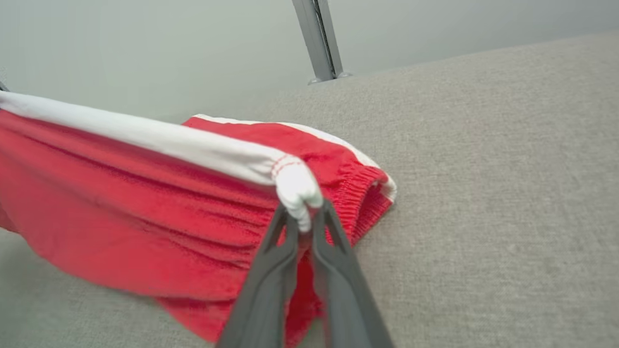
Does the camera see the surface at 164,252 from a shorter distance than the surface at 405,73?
Yes
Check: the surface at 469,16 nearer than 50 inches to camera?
Yes
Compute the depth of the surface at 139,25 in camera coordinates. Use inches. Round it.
27 inches
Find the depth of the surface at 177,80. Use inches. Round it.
30 inches
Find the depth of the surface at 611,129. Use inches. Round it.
7 inches
